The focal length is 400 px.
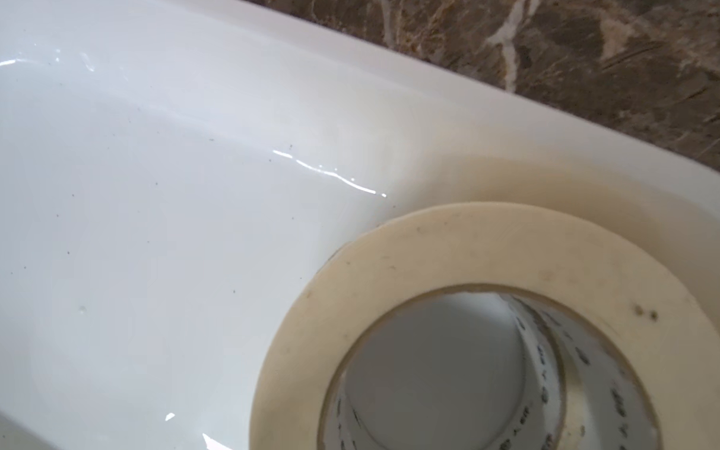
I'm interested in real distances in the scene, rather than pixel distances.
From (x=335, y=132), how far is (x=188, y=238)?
0.088 meters

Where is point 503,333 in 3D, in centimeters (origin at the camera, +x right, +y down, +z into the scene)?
(5.9, 4.3, 16.6)

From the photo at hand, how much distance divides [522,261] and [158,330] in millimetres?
166

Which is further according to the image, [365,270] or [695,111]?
[695,111]

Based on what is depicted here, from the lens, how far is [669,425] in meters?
0.090

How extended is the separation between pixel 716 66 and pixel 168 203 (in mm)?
230

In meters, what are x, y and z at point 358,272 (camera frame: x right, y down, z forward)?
(-0.001, 0.011, 0.100)

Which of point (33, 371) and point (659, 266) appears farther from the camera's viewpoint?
point (33, 371)

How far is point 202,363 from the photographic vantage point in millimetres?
179

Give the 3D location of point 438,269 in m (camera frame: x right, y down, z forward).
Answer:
(0.019, 0.011, 0.098)

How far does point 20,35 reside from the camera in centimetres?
17.9

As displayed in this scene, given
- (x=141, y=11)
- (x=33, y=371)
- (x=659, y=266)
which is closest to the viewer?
(x=659, y=266)

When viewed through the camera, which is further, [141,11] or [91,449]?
[91,449]

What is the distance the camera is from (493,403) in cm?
16.3

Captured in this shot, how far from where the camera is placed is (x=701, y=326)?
9.1 cm

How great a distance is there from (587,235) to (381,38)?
124 mm

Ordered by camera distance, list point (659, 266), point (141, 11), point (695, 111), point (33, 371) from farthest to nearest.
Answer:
point (33, 371)
point (695, 111)
point (141, 11)
point (659, 266)

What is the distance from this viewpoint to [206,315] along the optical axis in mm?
180

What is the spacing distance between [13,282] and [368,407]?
0.637 feet

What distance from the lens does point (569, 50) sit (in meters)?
0.173

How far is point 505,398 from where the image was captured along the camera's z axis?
162 millimetres

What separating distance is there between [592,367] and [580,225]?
0.044m

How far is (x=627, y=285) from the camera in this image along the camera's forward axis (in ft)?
0.307
